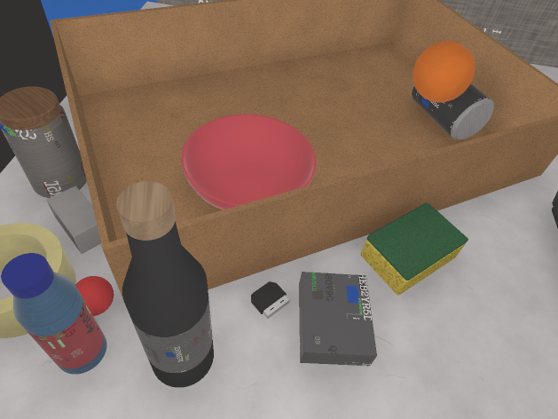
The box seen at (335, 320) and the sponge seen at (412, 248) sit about 12.6 centimetres from each other.
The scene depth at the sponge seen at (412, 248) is 47.0 centimetres.
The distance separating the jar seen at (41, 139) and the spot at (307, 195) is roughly 29.2 centimetres.
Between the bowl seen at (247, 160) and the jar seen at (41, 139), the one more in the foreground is the jar.
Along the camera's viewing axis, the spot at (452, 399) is 40.6 centimetres out.
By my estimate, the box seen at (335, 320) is 41.7 centimetres from the camera.
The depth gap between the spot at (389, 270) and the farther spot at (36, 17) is 45.8 centimetres.
